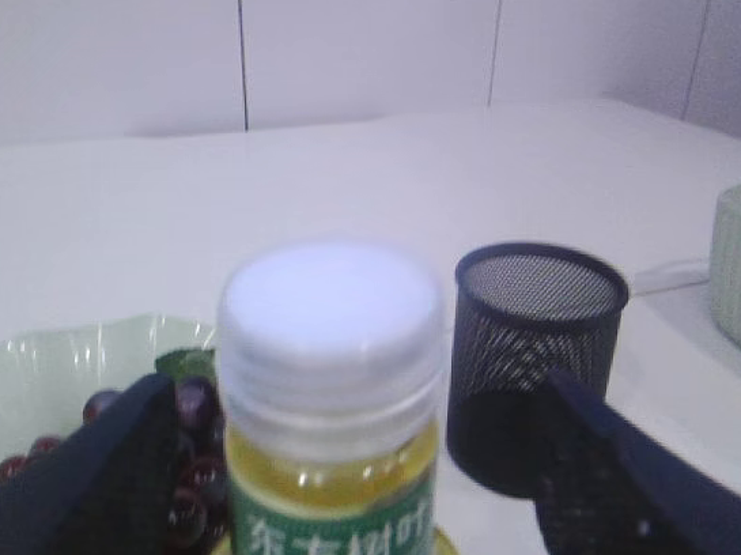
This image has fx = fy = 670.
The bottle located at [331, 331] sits 1.2 inches from the gripper's fingertips.
